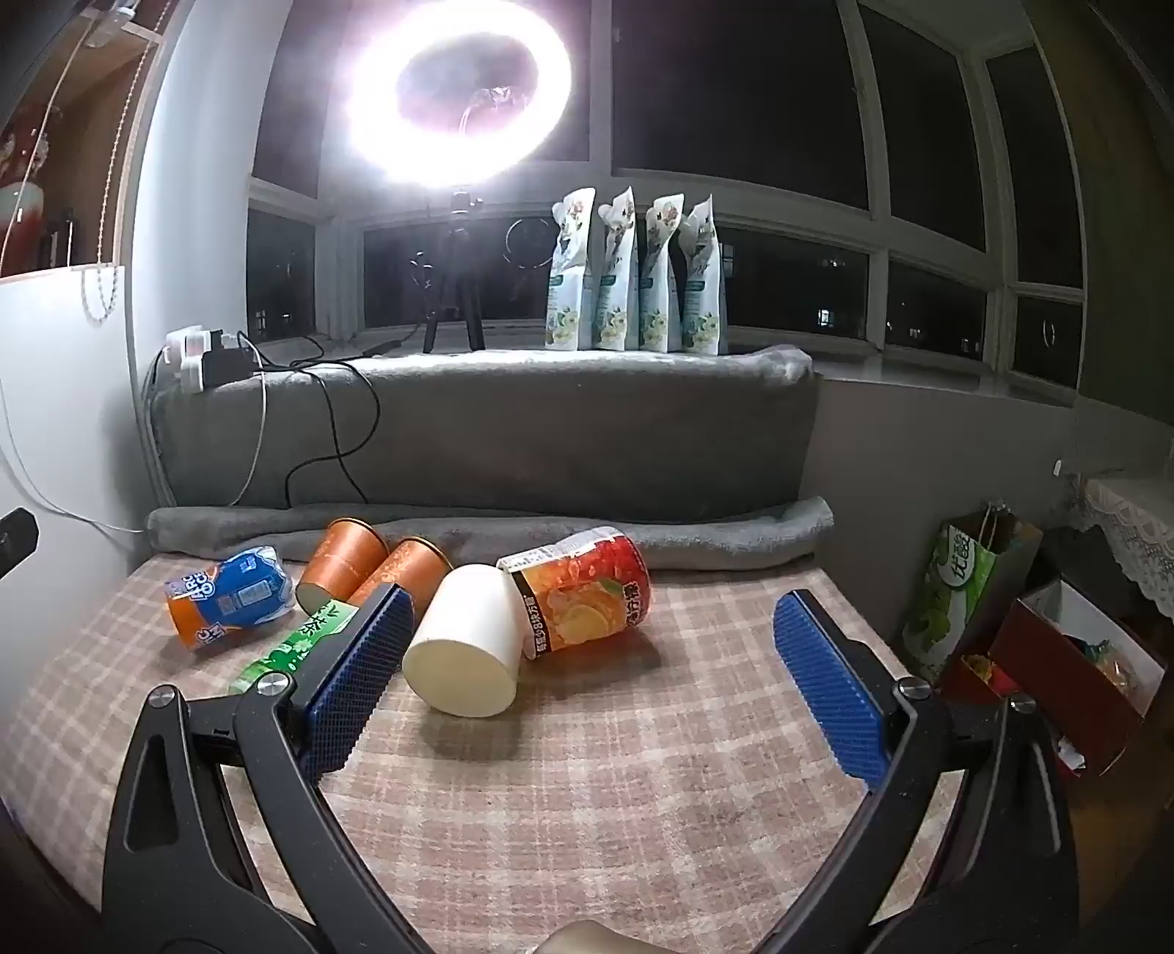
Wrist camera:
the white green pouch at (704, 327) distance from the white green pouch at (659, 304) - 7.1 centimetres
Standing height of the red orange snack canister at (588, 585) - 8.4 centimetres
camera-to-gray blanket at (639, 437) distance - 45.1 centimetres
